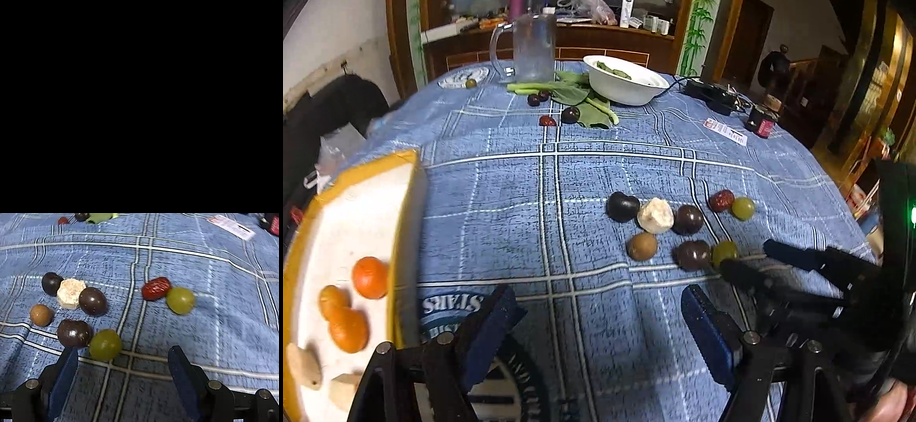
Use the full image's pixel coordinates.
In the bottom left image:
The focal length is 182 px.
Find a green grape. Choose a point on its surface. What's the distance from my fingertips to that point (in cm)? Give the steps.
Where the fingertips would meet: at (123, 350), depth ≈ 12.9 cm
Green grape: at (105, 344), depth ≈ 13.1 cm
Ahead = object depth - fingertip depth = 13.1 - 12.9 = 0.2 cm
Right of the fingertips ≈ -1.3 cm
Down from the fingertips ≈ -0.4 cm
Distance = sqrt(ahead^2 + right^2 + down^2) = sqrt(0.2^2 + (-1.3)^2 + (-0.4)^2) = 1.4 cm
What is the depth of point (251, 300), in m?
0.163
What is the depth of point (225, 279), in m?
0.177
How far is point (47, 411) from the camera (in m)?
0.063
